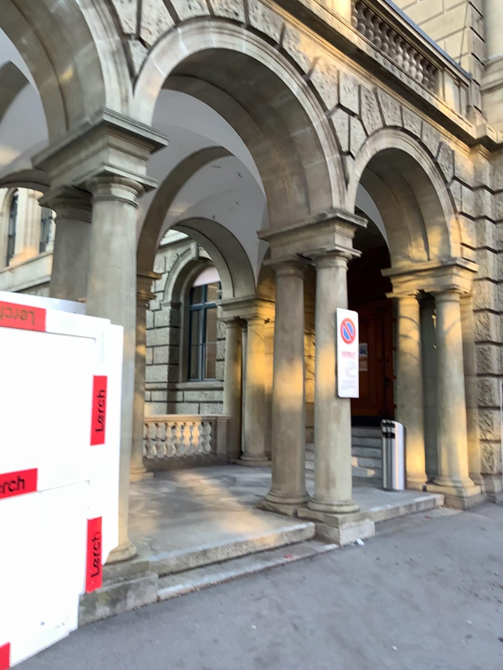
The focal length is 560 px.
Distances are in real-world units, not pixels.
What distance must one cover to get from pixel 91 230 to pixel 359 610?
3542mm

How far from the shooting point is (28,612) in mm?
3416

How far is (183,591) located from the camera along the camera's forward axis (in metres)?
4.32

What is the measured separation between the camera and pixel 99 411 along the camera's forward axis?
13.1 feet

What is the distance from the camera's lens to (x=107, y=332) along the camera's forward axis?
409 centimetres

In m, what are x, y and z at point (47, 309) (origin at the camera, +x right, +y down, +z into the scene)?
(-1.34, -0.12, 3.69)

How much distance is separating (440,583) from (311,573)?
105 centimetres

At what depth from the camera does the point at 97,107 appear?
179 inches

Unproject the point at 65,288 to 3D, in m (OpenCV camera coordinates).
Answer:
(-1.59, -0.34, 4.79)

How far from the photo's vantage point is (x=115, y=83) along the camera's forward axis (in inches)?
179

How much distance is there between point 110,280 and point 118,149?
3.55 ft

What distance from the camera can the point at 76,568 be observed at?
3797 millimetres

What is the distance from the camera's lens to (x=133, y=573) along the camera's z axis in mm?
4172

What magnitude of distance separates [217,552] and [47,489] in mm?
1894

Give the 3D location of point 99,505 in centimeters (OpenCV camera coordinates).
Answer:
(-109, 128, 402)

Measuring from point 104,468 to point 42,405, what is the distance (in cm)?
80

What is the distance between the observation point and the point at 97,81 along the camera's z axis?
15.0 feet
